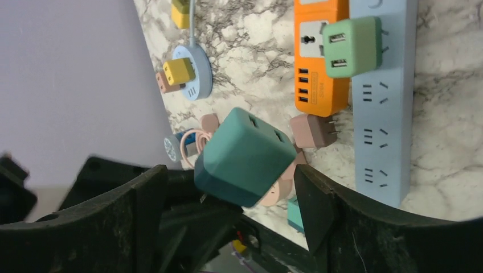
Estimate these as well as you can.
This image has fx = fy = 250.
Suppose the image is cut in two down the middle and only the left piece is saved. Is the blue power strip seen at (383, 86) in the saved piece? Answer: No
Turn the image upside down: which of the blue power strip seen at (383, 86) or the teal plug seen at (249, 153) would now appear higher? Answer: The teal plug
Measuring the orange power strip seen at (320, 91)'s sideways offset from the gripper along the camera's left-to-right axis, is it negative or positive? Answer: Positive
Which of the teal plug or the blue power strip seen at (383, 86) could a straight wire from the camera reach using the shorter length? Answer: The teal plug
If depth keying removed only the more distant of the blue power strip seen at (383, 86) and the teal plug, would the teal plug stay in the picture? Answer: Yes
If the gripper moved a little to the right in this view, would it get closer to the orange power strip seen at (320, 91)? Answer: Yes
